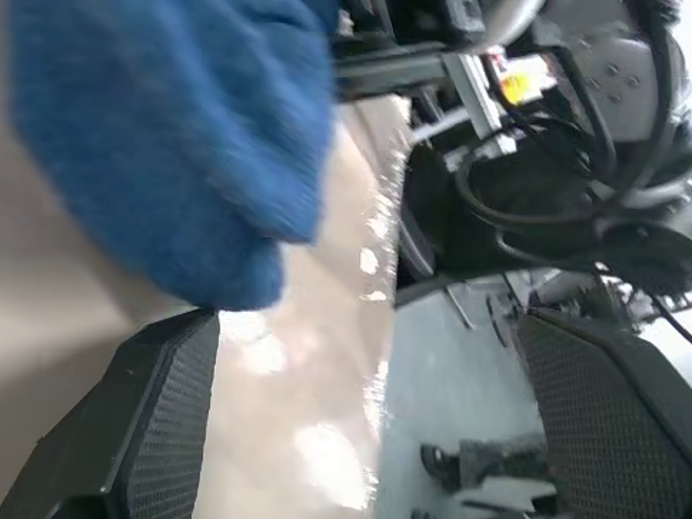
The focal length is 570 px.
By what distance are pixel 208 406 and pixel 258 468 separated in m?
0.02

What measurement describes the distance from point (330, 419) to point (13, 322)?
0.277 feet

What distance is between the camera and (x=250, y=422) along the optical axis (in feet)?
0.37

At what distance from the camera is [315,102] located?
10.4cm

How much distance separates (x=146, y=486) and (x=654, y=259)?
0.31m

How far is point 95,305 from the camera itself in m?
0.09

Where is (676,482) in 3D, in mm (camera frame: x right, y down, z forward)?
(36, 24, 61)

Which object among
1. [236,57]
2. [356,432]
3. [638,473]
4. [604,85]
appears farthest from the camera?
[604,85]

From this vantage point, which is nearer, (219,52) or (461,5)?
(219,52)

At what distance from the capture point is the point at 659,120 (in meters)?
0.20

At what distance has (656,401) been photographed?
0.224 ft

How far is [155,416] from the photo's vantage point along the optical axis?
6.8 cm

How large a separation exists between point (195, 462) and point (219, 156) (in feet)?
0.16

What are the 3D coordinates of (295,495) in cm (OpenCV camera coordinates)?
(-1.1, 5.0, 11.7)

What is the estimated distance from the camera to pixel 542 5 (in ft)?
0.71

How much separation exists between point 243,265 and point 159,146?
0.89 inches

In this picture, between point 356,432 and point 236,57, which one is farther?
point 356,432

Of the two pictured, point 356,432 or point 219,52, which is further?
point 356,432

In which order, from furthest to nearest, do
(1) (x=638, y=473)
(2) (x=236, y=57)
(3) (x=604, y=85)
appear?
(3) (x=604, y=85) → (2) (x=236, y=57) → (1) (x=638, y=473)

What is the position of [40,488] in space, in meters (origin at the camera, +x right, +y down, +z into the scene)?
(-0.033, 0.025, 0.058)

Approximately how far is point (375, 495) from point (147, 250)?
0.305 feet

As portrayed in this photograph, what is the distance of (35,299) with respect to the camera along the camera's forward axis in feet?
0.26

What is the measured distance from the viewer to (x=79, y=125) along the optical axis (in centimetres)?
8.5
